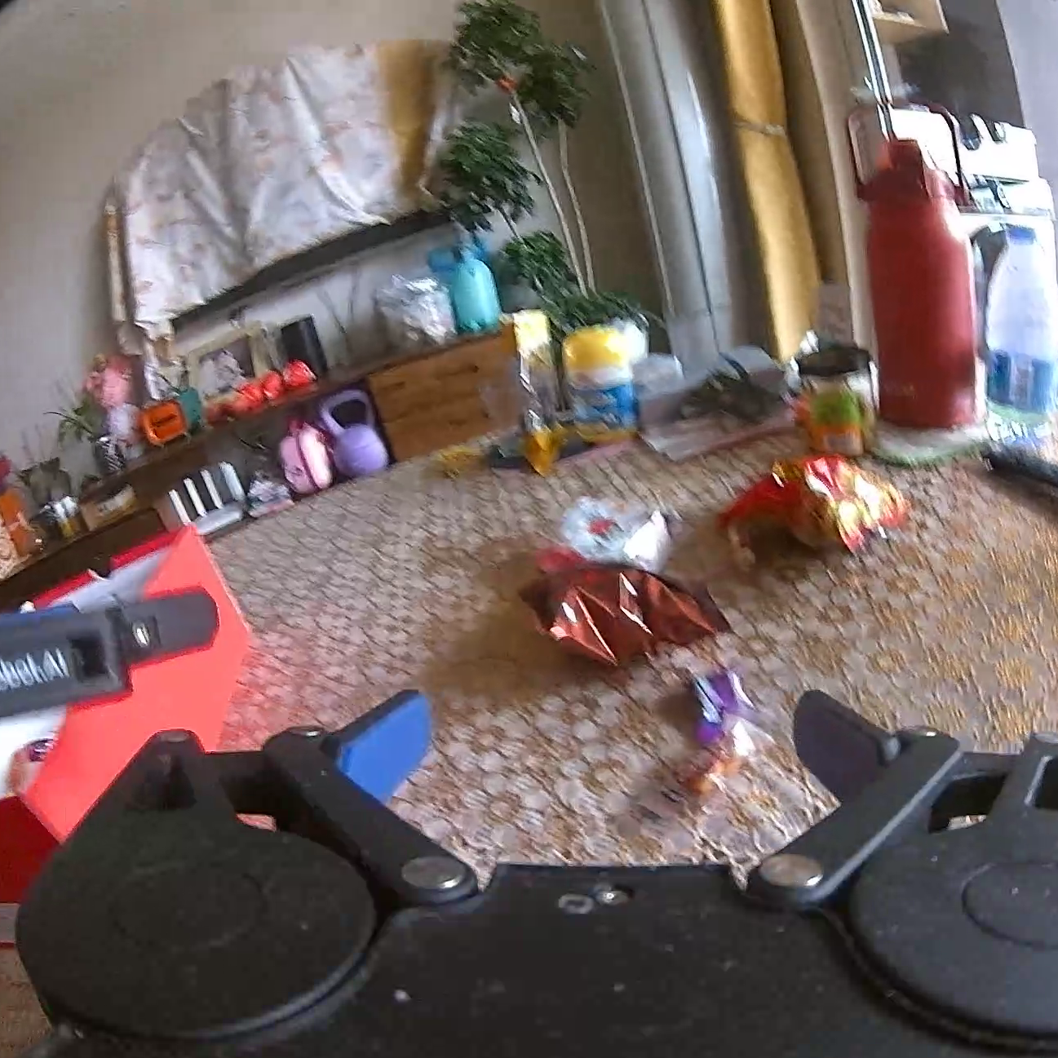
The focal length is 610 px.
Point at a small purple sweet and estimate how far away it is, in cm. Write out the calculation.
Location: (719, 693)
Edges: (700, 712), (748, 697)
Apparent size = √((748 - 700)² + (712 - 697)²) = 50 px
Real size ≈ 2.2 cm
Distance = focal length · real size / apparent size = 610 · 2.2 / 50 = 26.8 cm
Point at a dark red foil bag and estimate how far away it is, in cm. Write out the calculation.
Location: (611, 613)
Edges: (610, 564), (639, 655)
Apparent size = √((639 - 610)² + (655 - 564)²) = 96 px
Real size ≈ 4.5 cm
Distance = focal length · real size / apparent size = 610 · 4.5 / 96 = 28.6 cm
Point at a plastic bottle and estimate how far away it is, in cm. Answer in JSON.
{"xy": [1024, 303], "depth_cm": 36.8}
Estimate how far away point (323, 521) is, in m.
0.581
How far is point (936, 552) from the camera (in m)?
0.332
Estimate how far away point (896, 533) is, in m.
0.358
